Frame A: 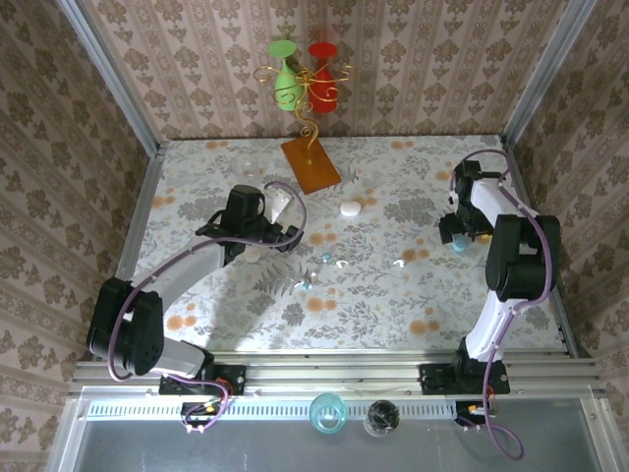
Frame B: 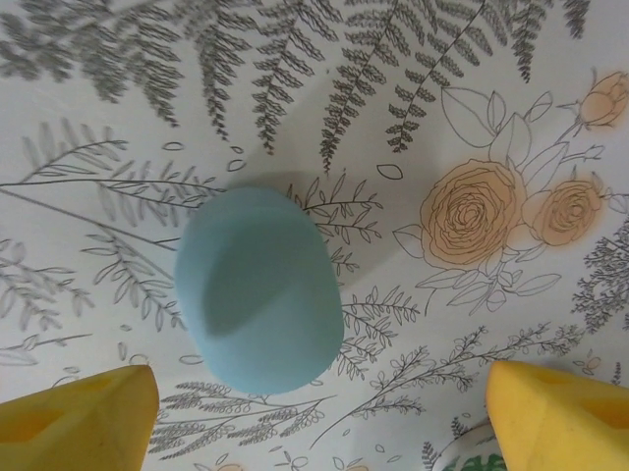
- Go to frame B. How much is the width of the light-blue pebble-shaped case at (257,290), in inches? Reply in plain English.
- About 1.6 inches, judging by the image.
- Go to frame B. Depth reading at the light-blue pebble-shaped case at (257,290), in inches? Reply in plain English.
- About 3.8 inches.
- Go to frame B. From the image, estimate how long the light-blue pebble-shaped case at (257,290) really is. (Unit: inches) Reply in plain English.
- Looks like 2.3 inches.
